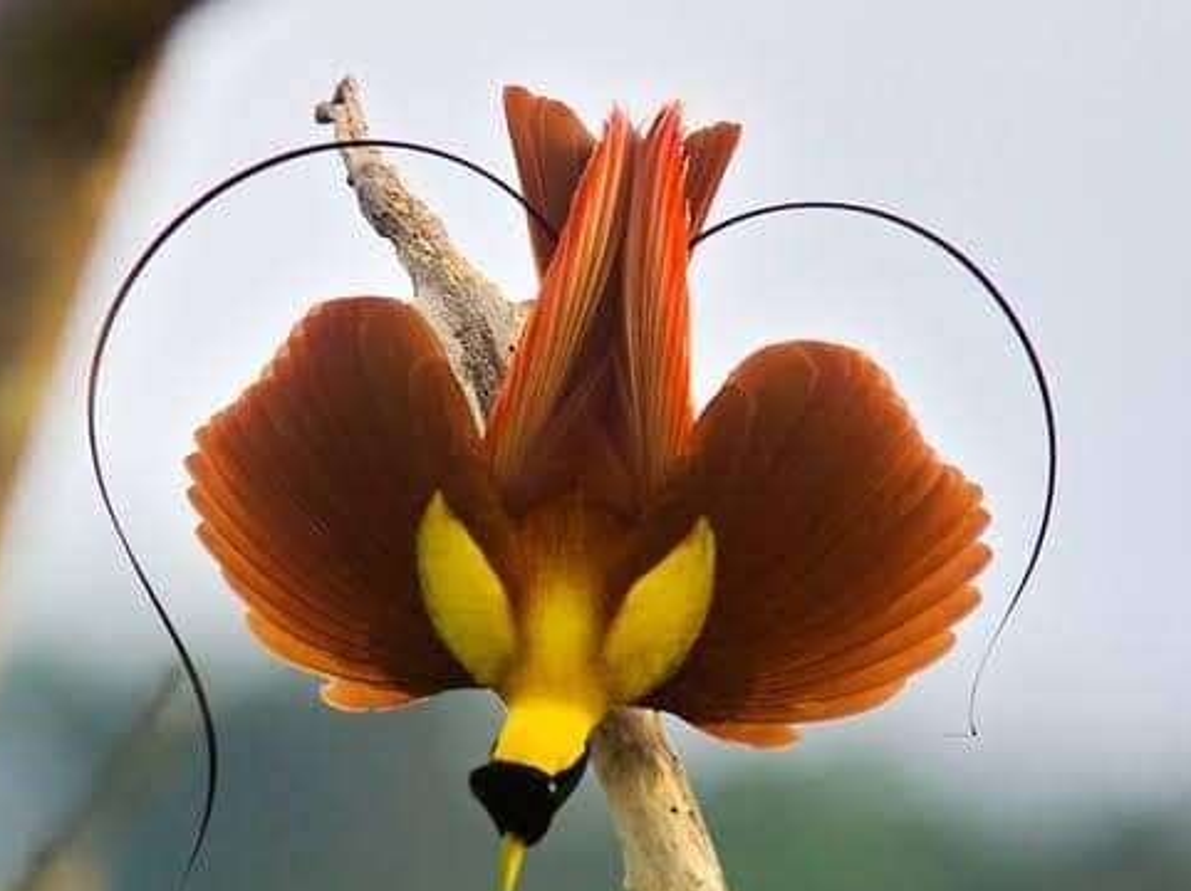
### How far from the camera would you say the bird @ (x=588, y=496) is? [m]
1.73 metres

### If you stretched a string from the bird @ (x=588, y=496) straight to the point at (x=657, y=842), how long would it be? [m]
0.21 metres

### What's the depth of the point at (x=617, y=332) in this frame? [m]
1.73 metres

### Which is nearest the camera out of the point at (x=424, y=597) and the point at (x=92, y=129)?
the point at (x=92, y=129)

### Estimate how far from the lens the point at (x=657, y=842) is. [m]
1.90 metres

